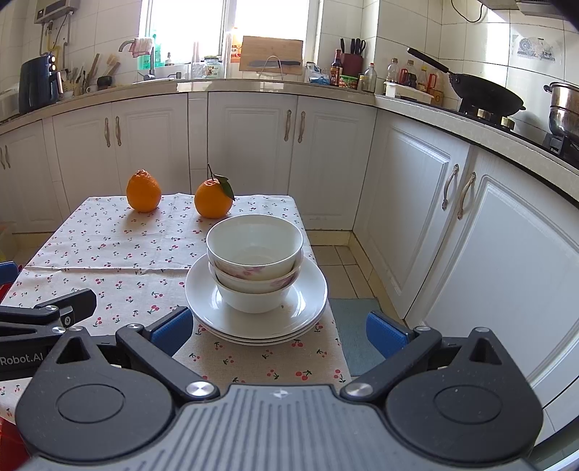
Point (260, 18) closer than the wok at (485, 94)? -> no
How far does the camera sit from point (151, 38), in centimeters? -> 102.4 centimeters
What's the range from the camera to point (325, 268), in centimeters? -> 133.9 centimeters
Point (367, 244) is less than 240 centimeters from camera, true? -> yes
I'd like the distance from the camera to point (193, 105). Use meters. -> 0.997 meters
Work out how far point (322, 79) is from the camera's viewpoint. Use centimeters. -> 130.2 centimeters
